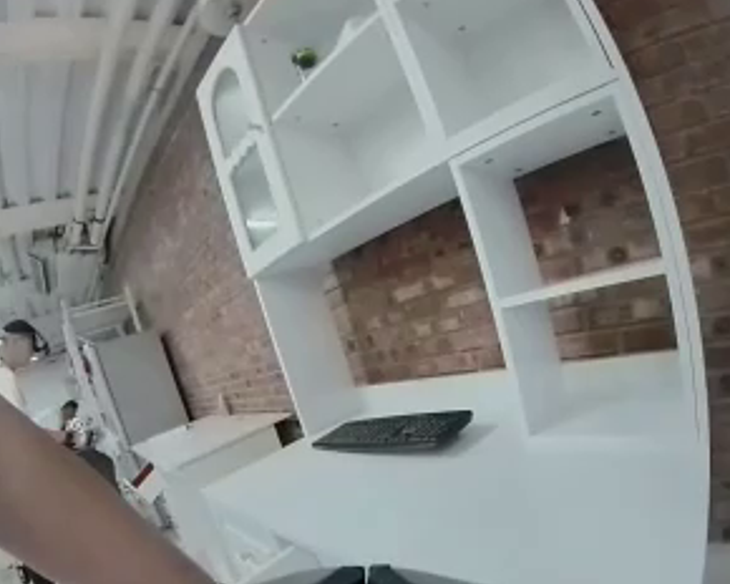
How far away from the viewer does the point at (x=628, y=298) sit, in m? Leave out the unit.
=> 0.728
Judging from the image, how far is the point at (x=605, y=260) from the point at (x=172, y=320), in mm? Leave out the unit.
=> 2780
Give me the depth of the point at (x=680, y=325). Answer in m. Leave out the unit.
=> 0.432
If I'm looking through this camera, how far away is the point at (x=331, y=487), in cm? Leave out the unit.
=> 67.5
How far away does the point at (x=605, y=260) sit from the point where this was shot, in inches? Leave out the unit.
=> 29.6
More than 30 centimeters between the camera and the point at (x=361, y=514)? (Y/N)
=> Y.
